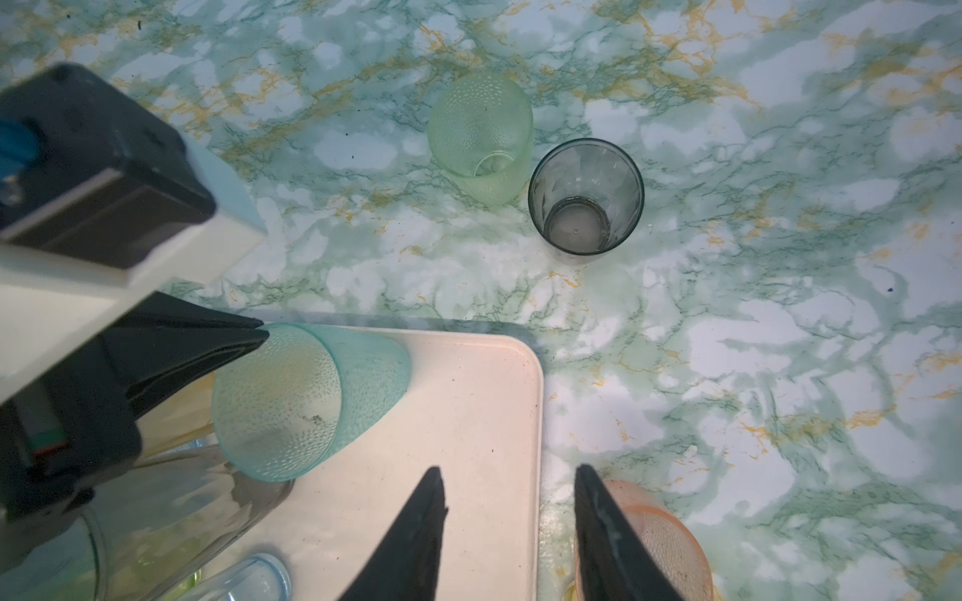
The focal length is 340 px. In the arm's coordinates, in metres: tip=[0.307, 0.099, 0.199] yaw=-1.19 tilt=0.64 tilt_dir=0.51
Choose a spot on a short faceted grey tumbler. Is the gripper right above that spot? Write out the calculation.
Short faceted grey tumbler: at (586, 193)
Going straight down, the gripper lands at: (521, 400)
Error right in the picture ~ 0.056 m
Error up in the picture ~ 0.161 m
Picture right, in the arm's axes = (cos(yaw), sin(yaw)) = (cos(-1.19), sin(-1.19)) = (0.372, -0.928)
Picture up, in the arm's axes = (-sin(yaw), cos(yaw)) = (0.928, 0.372)
Move = error right * picture right + error up * picture up = 0.056 * (0.372, -0.928) + 0.161 * (0.928, 0.372) = (0.170, 0.008) m
Target = tip + move = (0.307, 0.099) + (0.170, 0.008) = (0.477, 0.107) m
Distance to move = sqrt(0.170**2 + 0.008**2) = 0.170 m
Lined up (within 0.02 m)? 0.170 >= 0.02, so no
